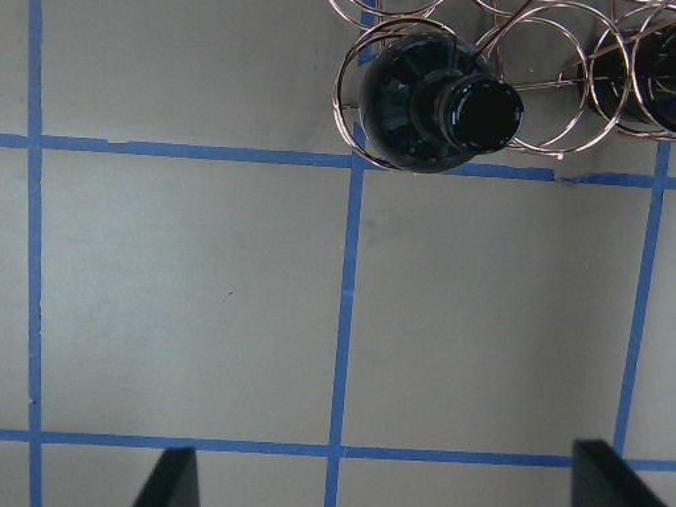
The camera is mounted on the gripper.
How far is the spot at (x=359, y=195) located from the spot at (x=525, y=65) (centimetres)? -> 15.9 centimetres.
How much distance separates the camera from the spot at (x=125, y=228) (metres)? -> 0.473 metres.
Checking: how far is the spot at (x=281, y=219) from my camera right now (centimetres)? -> 47.5 centimetres.
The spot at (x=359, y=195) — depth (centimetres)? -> 47.3 centimetres.
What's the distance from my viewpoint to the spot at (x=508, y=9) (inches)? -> 17.6 inches.
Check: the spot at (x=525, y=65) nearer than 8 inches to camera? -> No.
